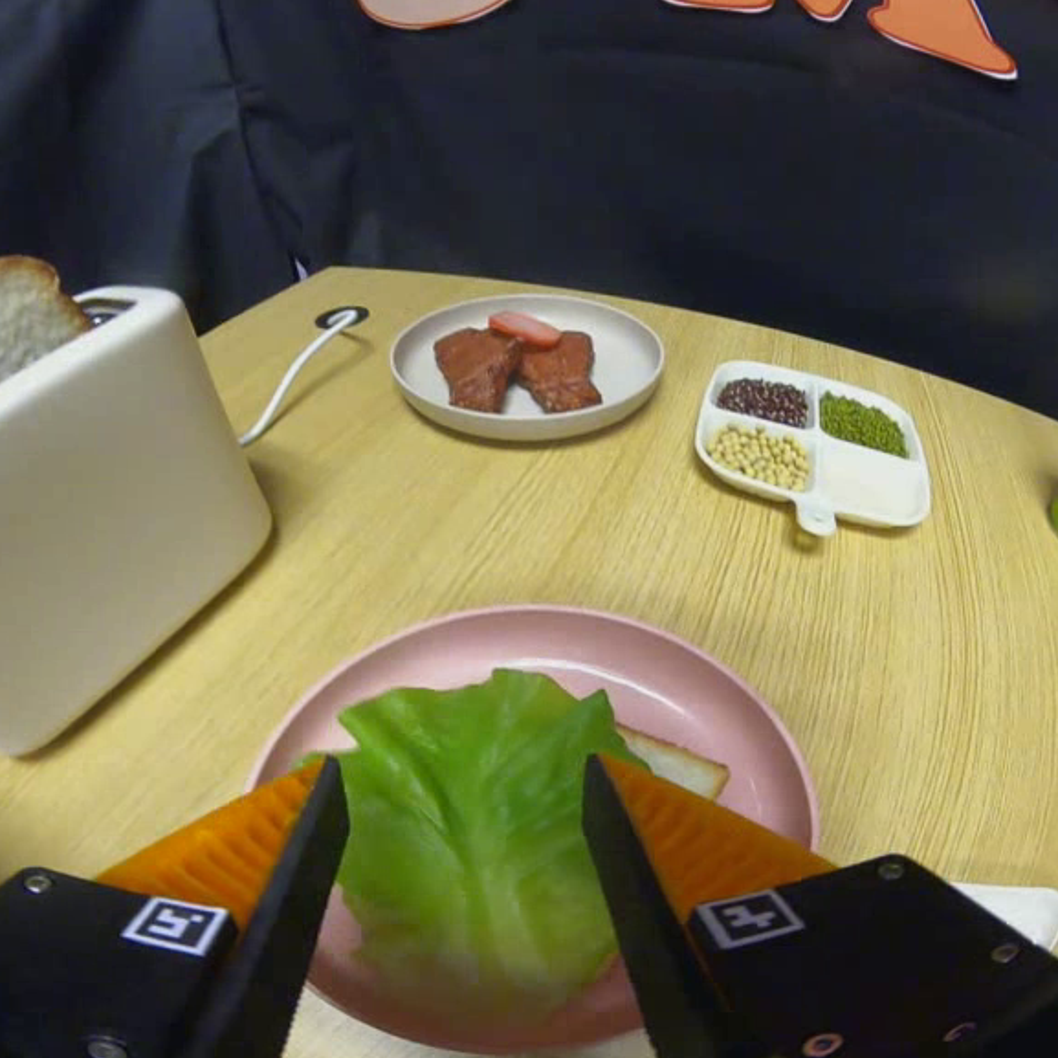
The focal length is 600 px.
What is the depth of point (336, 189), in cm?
87.1
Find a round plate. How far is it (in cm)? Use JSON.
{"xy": [624, 373], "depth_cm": 43.8}
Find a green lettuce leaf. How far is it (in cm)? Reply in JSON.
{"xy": [470, 871], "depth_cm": 13.7}
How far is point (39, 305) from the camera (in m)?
0.184
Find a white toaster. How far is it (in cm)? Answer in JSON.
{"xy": [4, 551], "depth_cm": 18.0}
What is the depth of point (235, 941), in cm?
6.1
